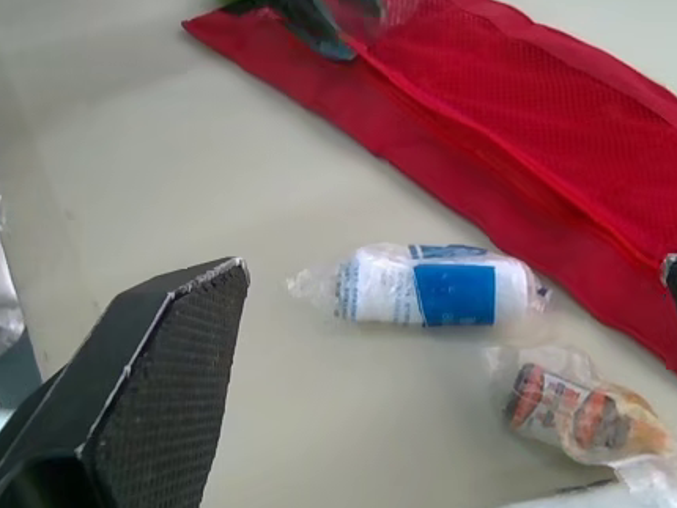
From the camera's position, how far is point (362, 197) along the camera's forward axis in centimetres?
34.9

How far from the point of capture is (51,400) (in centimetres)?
6.4

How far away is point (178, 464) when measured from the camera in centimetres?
7.4

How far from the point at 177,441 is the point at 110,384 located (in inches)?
0.56

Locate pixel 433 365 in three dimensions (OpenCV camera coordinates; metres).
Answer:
(0.044, 0.051, 0.281)

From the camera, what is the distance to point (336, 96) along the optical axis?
39.6 centimetres

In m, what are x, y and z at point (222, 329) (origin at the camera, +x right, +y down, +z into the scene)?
(-0.017, 0.011, 0.093)

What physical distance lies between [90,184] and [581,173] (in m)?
0.287

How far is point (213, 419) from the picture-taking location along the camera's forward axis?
87 millimetres

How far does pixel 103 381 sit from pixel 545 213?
0.299 meters

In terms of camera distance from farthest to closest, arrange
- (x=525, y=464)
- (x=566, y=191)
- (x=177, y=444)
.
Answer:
(x=566, y=191), (x=525, y=464), (x=177, y=444)

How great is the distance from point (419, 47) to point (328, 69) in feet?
0.211

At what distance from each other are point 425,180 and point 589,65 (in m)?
0.152

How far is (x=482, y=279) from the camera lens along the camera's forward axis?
0.926 feet

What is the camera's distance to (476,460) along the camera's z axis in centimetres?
25.1

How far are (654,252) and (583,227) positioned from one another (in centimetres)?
3.8

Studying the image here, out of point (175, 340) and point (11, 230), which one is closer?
point (175, 340)

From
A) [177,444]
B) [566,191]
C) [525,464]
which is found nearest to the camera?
[177,444]

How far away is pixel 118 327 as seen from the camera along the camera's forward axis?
0.072 metres

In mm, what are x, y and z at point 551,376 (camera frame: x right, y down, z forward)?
(92, 53, 257)

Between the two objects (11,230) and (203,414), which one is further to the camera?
(11,230)

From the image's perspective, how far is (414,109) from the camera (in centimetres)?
38.2

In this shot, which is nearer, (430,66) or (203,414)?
(203,414)
